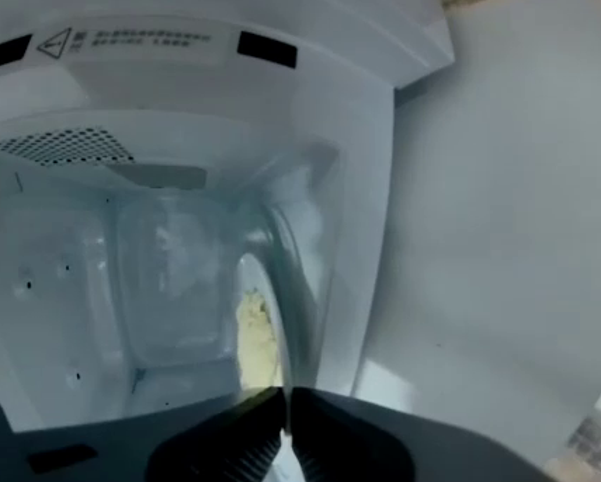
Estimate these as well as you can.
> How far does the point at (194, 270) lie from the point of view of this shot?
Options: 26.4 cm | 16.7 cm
26.4 cm
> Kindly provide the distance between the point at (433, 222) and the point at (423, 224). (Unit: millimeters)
6 mm
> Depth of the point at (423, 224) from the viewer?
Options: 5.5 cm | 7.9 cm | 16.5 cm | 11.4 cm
11.4 cm
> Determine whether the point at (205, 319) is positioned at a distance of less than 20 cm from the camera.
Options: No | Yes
No
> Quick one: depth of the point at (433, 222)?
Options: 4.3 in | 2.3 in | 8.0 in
4.3 in
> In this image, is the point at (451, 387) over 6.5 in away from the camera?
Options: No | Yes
No
